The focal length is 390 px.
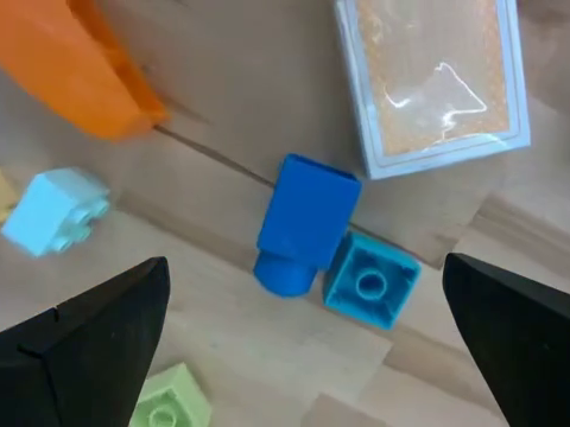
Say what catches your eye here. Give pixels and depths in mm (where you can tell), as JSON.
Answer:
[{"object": "lighter blue block", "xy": [371, 281], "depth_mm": 172}, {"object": "small clear packet", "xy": [436, 83]}, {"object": "dark blue block", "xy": [305, 220], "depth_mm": 152}]

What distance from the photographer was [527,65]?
166 mm

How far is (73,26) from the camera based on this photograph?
0.458 feet

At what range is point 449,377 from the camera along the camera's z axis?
0.20 m

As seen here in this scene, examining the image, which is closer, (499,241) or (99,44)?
(99,44)

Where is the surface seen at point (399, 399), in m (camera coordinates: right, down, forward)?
(0.061, 0.098, 0.205)

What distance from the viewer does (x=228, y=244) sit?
0.19 meters

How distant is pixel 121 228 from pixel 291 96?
4.10 inches

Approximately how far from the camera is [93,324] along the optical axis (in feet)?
0.22

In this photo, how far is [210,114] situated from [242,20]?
0.04 metres

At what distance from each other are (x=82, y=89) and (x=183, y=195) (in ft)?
0.20

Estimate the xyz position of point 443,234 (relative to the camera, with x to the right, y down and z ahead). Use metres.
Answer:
(0.075, 0.010, 0.184)

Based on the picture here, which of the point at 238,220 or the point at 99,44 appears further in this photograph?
the point at 238,220

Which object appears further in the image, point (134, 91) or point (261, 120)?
point (261, 120)

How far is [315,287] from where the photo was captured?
0.631 feet

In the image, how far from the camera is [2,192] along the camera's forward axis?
0.588ft

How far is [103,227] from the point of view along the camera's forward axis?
0.623ft

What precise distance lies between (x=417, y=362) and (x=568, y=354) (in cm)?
13.9
